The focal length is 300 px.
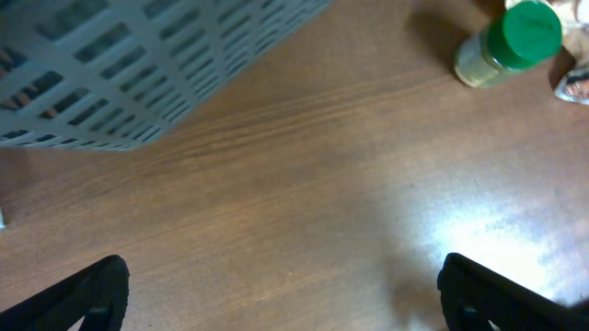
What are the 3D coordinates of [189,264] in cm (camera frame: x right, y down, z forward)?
(-11.7, 10.8, 32.9)

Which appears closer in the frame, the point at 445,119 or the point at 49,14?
the point at 49,14

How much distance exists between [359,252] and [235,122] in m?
0.21

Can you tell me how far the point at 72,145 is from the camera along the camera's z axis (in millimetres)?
201

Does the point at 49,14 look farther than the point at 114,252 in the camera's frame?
No

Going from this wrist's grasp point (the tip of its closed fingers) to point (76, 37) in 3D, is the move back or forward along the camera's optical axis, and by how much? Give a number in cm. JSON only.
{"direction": "forward", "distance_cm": 2.3}

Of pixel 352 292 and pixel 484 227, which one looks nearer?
pixel 352 292

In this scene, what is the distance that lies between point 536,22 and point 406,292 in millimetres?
322

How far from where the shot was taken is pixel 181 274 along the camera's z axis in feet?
1.07

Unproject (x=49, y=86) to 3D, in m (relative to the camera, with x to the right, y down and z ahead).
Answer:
(-0.110, -0.036, 0.132)

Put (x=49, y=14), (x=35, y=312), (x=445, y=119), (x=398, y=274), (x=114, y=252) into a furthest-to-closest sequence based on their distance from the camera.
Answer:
1. (x=445, y=119)
2. (x=398, y=274)
3. (x=114, y=252)
4. (x=49, y=14)
5. (x=35, y=312)

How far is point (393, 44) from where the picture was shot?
1.239 feet

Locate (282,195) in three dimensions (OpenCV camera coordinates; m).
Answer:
(-0.015, 0.033, 0.346)

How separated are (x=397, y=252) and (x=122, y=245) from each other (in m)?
0.31

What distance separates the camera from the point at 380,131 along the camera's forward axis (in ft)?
1.20

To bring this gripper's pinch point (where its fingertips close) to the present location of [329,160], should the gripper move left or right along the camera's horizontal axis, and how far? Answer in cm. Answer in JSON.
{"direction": "right", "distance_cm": 4.1}

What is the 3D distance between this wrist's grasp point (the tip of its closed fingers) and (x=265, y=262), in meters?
0.26

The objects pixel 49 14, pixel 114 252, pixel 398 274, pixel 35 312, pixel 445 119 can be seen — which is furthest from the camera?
pixel 445 119

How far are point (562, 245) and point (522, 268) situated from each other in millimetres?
64

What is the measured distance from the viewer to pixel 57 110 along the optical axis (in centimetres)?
15.2

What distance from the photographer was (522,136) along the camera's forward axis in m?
0.38

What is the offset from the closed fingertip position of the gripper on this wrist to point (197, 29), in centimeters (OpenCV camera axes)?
(-5.7, -11.5, 8.1)

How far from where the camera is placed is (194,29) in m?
0.17

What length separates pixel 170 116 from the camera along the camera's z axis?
0.920ft

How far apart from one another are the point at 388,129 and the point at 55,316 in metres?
0.35

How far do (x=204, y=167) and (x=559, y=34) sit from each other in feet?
1.31

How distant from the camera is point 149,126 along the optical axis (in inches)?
10.47
